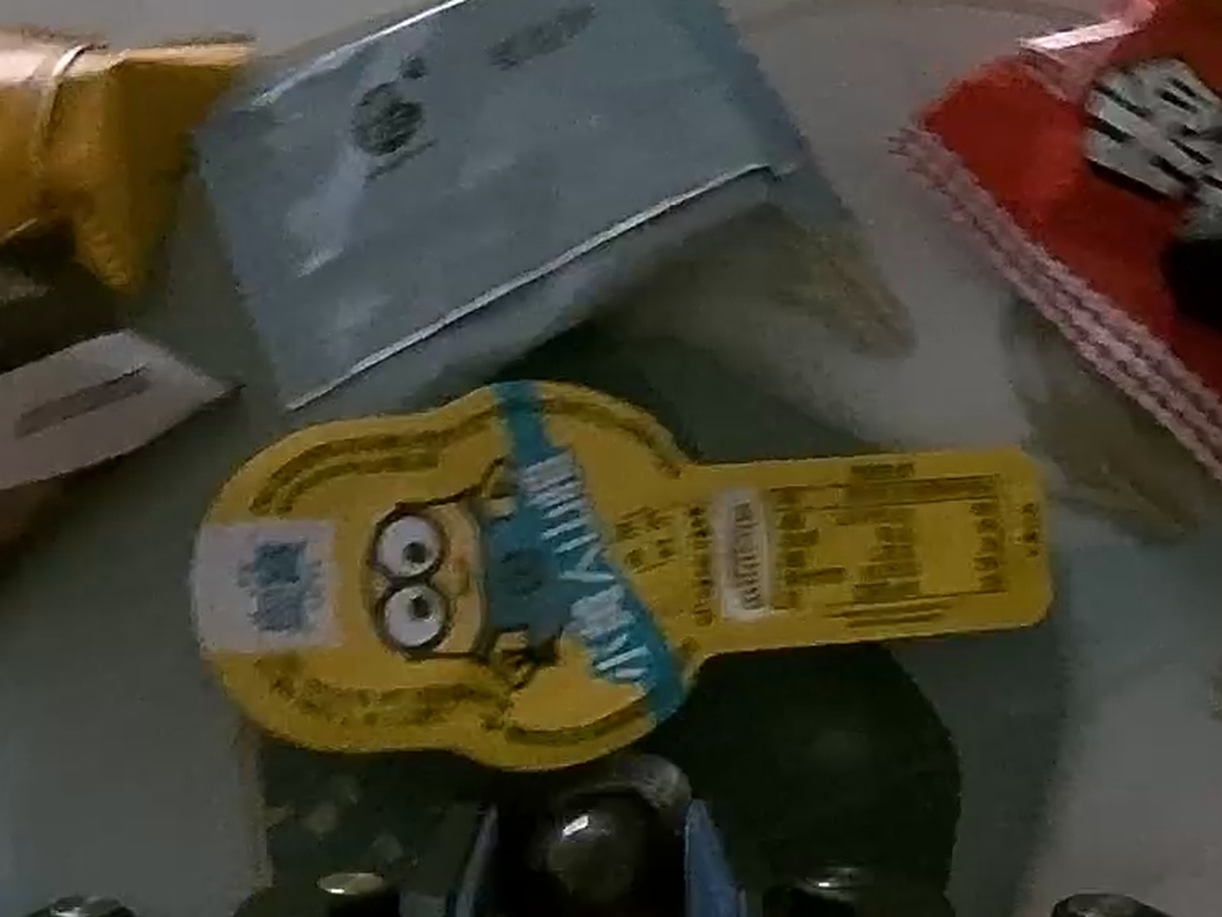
<question>Suppose the grey-blue pouch leans over sideways onto the gold packet at column 38, row 152. Which side of the grey-blue pouch should be propped, right or left, camera's view?</question>
<answer>Left</answer>
<question>After rotating the photo 90 degrees clockwise, is the grey-blue pouch higher or lower than the gold packet at column 38, row 152?</question>
<answer>Lower</answer>
